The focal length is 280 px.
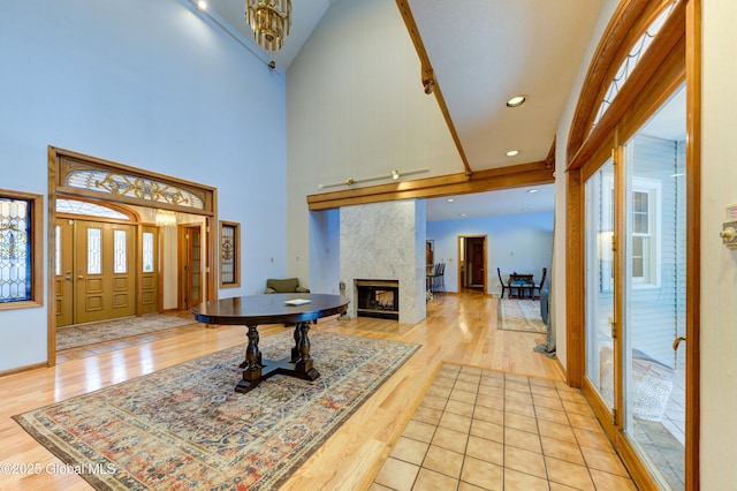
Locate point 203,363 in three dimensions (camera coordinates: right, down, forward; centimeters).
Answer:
(-193, 138, 330)

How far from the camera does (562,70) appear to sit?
2.06m

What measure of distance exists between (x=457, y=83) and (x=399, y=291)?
12.7 ft

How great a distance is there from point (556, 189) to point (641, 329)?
2.14 meters

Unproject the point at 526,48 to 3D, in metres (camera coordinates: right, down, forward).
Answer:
(1.01, -1.26, 1.81)

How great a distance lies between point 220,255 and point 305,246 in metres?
1.83

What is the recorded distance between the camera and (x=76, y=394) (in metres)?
2.59

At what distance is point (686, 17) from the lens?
0.96 metres

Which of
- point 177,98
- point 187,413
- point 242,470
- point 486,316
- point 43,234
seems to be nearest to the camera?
point 242,470

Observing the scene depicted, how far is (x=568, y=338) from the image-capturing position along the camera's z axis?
2697 millimetres

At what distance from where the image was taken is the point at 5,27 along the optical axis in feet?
10.5

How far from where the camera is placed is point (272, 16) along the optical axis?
3146mm

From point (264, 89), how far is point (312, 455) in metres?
7.05

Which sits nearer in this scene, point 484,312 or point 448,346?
point 448,346

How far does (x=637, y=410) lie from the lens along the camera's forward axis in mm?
1695

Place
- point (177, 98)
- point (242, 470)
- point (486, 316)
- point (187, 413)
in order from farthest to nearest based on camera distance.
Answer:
point (486, 316)
point (177, 98)
point (187, 413)
point (242, 470)

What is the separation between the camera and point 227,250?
566 centimetres

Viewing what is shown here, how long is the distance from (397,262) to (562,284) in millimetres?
2870

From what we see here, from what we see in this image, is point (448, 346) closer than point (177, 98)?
Yes

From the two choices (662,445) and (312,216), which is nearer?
(662,445)

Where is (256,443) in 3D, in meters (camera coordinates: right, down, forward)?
(-0.75, 1.32, 1.89)

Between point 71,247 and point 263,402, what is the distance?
5.73 m

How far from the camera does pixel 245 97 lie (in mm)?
5992
